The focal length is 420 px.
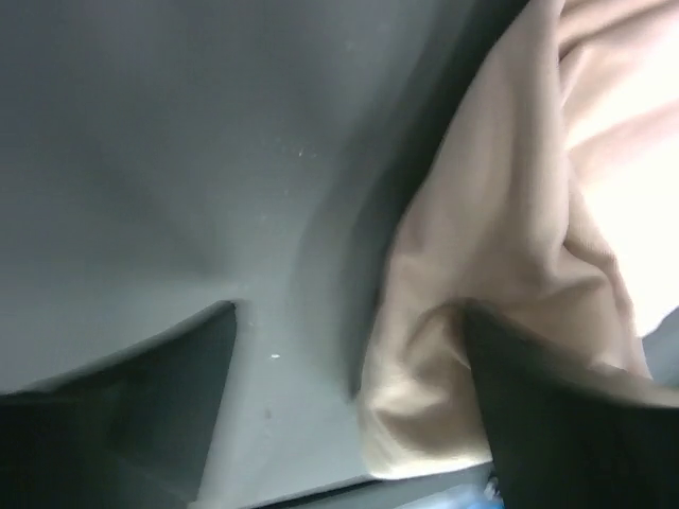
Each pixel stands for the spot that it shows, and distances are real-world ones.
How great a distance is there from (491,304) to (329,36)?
0.094m

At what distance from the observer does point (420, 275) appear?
138 mm

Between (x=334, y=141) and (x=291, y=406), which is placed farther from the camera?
(x=291, y=406)

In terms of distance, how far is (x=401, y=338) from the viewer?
148mm

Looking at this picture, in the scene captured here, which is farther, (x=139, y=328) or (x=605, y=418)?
(x=139, y=328)

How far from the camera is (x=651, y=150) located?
151 mm

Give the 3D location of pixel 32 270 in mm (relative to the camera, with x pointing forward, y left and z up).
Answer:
(131, 100, -5)

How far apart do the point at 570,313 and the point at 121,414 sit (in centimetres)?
12.2

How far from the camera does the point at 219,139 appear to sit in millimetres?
122

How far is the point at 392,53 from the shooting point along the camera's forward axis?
12.2 cm

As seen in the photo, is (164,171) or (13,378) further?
(13,378)

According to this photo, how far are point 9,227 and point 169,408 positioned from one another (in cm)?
7.5

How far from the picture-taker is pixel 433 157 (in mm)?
155

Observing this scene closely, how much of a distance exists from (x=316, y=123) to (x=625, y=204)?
0.130 metres

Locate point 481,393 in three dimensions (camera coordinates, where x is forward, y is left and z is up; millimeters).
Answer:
(129, -42, -43)

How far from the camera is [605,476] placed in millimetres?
67

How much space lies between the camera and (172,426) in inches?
3.83

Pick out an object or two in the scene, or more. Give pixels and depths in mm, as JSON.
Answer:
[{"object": "beige t-shirt", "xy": [509, 244], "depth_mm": 124}]
